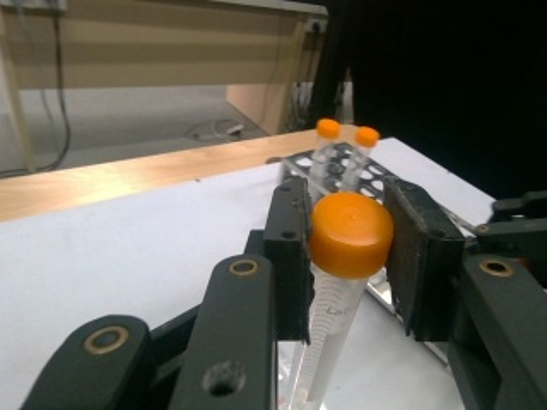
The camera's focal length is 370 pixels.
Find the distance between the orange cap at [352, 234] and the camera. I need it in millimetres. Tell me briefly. Around 91 mm.
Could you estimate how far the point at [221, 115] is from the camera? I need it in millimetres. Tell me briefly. 2282 mm.
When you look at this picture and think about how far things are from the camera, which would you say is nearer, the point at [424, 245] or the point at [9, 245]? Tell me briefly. The point at [424, 245], by the look of it.
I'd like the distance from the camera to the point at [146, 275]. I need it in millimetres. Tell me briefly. About 331 mm from the camera.
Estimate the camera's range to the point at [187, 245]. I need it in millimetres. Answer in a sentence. The depth is 369 mm.
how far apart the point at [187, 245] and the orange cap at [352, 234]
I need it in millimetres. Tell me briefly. Roughly 298 mm in a straight line.
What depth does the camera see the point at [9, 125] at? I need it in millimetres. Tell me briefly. 1813 mm or so.
